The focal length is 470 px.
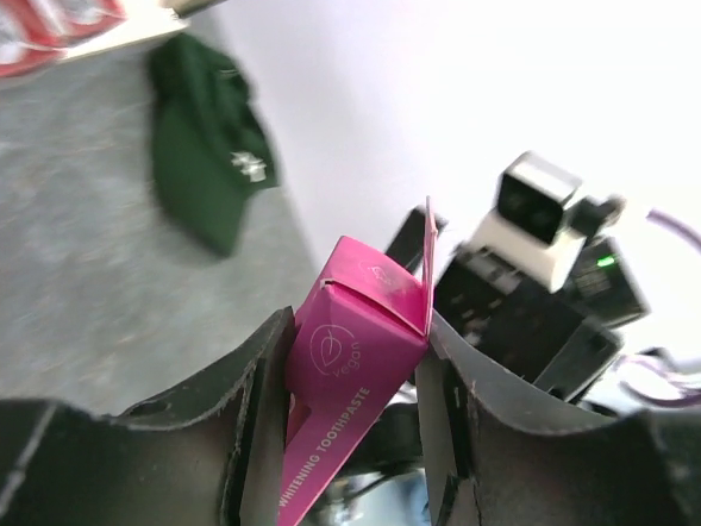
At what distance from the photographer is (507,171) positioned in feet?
0.824

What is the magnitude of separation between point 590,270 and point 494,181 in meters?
0.478

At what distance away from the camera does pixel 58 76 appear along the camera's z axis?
1.157ft

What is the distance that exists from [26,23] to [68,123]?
0.163 m

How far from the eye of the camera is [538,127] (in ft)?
2.340

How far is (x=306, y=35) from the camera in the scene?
0.696 metres

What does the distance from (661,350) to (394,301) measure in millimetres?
546

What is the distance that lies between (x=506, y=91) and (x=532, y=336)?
556 mm

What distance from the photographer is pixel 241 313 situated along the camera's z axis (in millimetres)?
525

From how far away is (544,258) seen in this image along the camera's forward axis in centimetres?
26.7

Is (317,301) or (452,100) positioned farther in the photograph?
(452,100)

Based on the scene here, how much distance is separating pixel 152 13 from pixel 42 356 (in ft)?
0.914

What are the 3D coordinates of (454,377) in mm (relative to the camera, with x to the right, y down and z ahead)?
(19, 22, 87)

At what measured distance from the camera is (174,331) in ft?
1.335

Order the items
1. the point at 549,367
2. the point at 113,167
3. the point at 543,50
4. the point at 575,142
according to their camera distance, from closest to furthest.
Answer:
1. the point at 549,367
2. the point at 113,167
3. the point at 543,50
4. the point at 575,142

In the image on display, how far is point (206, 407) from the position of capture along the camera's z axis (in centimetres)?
7.4

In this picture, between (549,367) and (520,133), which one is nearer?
(549,367)

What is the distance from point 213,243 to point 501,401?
43.6 centimetres

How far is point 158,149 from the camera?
0.433m

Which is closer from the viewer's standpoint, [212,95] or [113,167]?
[113,167]

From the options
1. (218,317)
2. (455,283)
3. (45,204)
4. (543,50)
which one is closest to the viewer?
(455,283)

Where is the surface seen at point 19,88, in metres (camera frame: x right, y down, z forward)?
(-0.224, -0.118, 0.317)

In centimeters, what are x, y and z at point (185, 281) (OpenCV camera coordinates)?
(-15.5, 1.7, 44.1)
